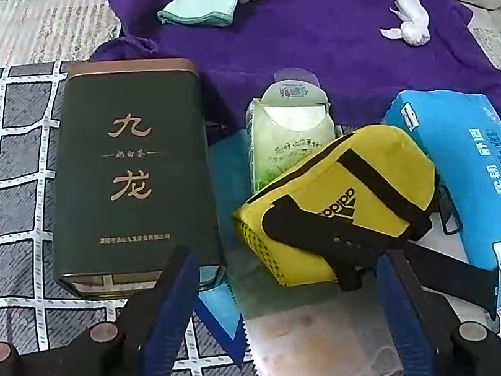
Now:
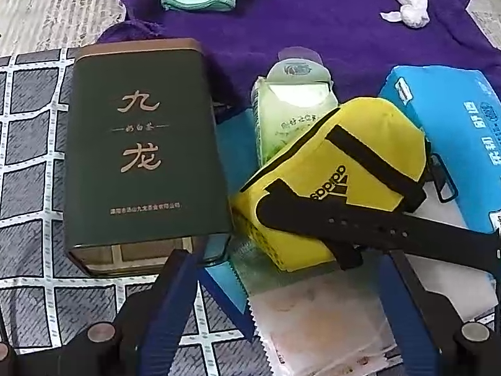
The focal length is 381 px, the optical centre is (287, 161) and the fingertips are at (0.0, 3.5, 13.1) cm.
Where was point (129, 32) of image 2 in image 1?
[123, 48]
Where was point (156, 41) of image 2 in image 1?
[150, 61]
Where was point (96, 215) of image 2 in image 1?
[86, 242]
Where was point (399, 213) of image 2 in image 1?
[404, 240]
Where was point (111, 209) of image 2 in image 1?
[100, 238]
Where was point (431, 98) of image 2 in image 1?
[437, 125]
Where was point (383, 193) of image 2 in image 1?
[390, 219]
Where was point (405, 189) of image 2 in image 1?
[412, 216]
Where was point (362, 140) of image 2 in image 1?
[373, 165]
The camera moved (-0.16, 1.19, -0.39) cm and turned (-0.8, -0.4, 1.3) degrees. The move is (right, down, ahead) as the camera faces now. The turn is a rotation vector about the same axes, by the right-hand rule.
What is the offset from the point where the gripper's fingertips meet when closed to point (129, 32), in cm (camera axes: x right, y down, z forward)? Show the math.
In image 1: (123, 48)
Lens distortion: too large to triangulate
Depth ≈ 22.7 cm
Right of the camera ≈ -10.5 cm
Down from the camera ≈ -8.6 cm
Offset = (right, down, depth) - fingertips = (-10.5, -8.6, 22.7) - (0.0, 3.5, 13.1) = (-10.5, -12.1, 9.6) cm
Between the fingers? no
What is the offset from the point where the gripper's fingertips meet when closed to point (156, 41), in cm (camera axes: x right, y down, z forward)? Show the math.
In image 1: (150, 61)
Lens distortion: too large to triangulate
Depth ≈ 20.5 cm
Right of the camera ≈ -7.6 cm
Down from the camera ≈ -7.0 cm
Offset = (right, down, depth) - fingertips = (-7.6, -7.0, 20.5) - (0.0, 3.5, 13.1) = (-7.6, -10.5, 7.4) cm
Between the fingers? no
